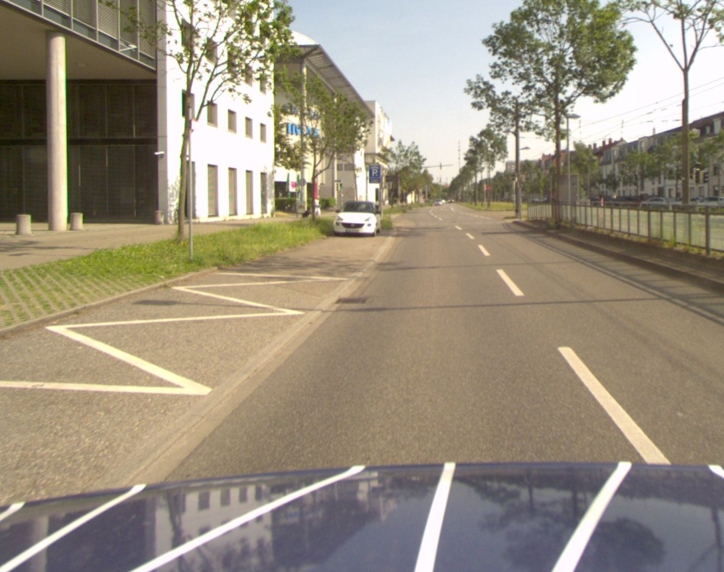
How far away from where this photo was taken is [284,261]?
14.4 meters

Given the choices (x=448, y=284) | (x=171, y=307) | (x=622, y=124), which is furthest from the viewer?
(x=622, y=124)

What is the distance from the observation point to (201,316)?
26.9ft

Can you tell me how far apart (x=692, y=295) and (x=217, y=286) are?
28.0 feet

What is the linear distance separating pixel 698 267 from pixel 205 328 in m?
8.49

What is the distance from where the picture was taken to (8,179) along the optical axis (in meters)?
28.3

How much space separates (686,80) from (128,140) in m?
25.0

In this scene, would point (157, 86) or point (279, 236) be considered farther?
point (157, 86)

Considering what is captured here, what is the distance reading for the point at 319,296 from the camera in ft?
32.1

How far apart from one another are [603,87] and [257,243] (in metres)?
15.2

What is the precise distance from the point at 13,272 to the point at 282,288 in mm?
4985

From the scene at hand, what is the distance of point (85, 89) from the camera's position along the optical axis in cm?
2693

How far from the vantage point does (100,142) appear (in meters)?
27.1

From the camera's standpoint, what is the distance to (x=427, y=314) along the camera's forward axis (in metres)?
7.83

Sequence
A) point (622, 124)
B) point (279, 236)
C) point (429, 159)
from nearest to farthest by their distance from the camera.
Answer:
point (279, 236)
point (622, 124)
point (429, 159)

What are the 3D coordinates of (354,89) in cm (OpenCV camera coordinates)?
(-80, -2807, 7218)

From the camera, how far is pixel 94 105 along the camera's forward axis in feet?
108

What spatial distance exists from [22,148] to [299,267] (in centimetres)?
2163

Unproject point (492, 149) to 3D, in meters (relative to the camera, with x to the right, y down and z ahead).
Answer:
(16.25, -16.69, 60.32)

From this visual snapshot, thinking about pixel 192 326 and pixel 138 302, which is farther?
pixel 138 302

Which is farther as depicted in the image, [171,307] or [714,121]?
[714,121]

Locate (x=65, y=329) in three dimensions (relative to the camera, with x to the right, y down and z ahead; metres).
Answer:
(-3.62, 0.47, 7.46)

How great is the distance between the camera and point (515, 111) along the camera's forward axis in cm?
2416
